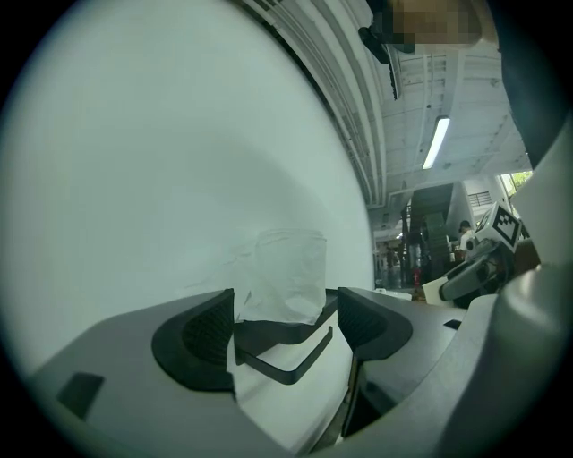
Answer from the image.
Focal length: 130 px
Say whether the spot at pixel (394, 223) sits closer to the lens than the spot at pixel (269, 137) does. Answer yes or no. no
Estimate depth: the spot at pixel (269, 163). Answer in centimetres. 25
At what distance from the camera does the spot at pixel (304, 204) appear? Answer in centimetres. 34
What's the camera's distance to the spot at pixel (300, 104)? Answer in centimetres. 49
